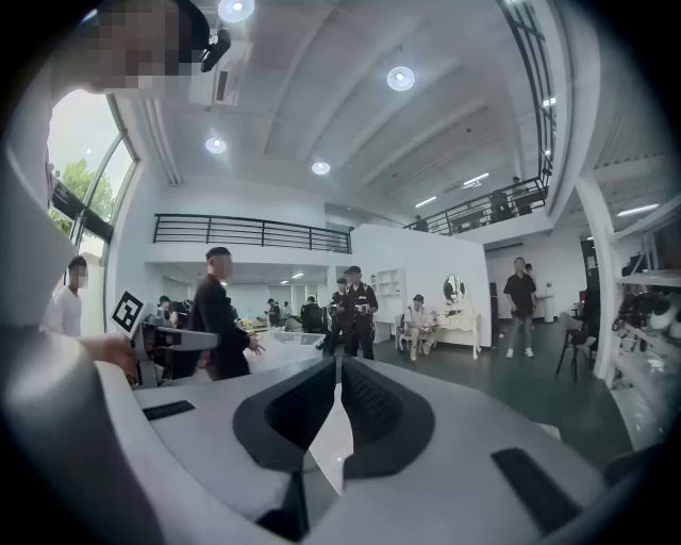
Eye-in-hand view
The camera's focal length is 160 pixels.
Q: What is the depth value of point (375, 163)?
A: ~5.34 m
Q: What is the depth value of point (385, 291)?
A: ~4.22 m
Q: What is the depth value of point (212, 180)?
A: ~3.55 m
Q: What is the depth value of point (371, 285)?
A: ~4.60 m
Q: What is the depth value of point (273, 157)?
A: ~4.52 m
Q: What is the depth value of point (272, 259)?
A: ~4.09 m
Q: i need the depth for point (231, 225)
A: ~3.60 m
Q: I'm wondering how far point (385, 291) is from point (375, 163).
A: ~4.85 m
